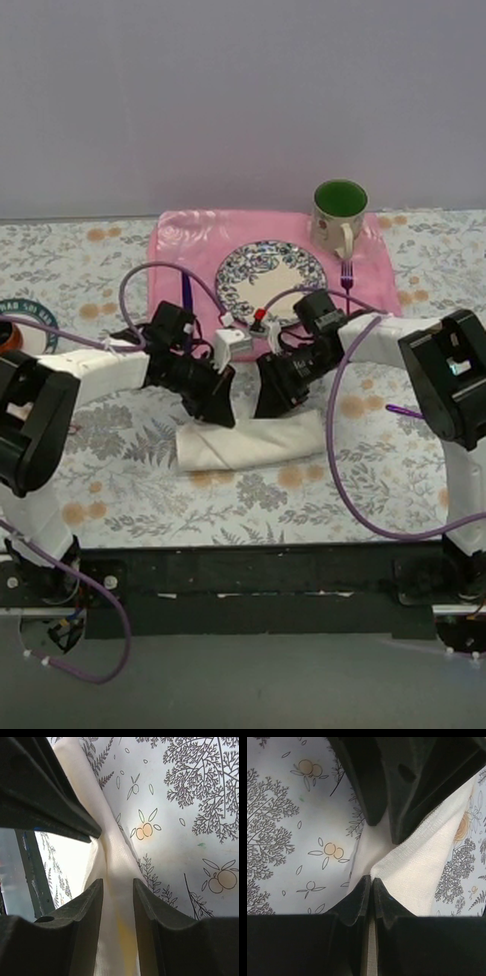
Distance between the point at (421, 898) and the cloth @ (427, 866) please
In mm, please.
32 mm
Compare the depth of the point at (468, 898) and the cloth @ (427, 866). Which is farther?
The point at (468, 898)
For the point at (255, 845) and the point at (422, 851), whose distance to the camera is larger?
The point at (422, 851)
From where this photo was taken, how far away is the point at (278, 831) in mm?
136 mm
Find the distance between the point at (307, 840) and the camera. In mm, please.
145 mm
